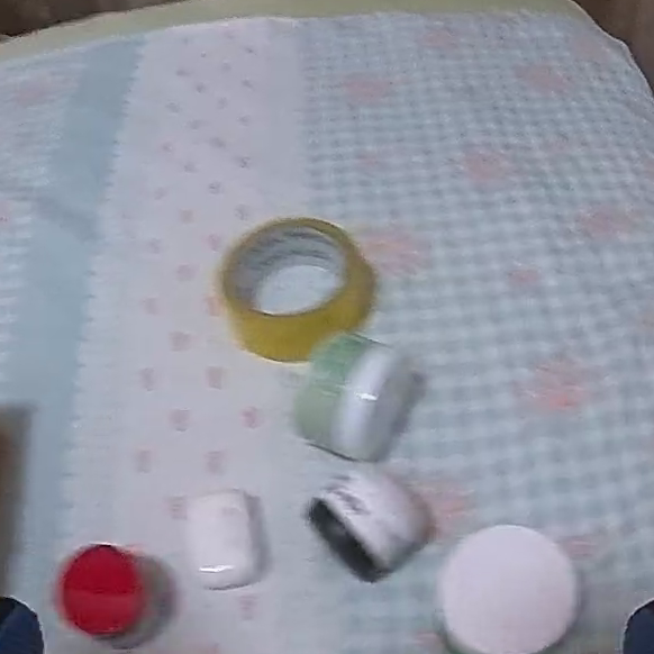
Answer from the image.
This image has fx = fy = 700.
Operator: Is the white-lidded green jar at (505, 598) positioned on the right or on the left of the black-lidded jar at (368, 525), as seen in the image?
Robot: right
Operator: Right or left: which way would the red-lidded jar at (109, 595) need to move to be horizontally centred in the frame?
Robot: right
Operator: Moving the white case at (224, 538) horizontally to reach the white-lidded green jar at (505, 598): right or left?
Robot: right
Operator: In terms of width, is the white case at (224, 538) smaller than 9.8 centimeters? Return a boolean.
Robot: true
Operator: For the pale green jar at (356, 392), the stationary target, which direction must the red-lidded jar at (109, 595) be moved horizontally in the image?
Robot: right
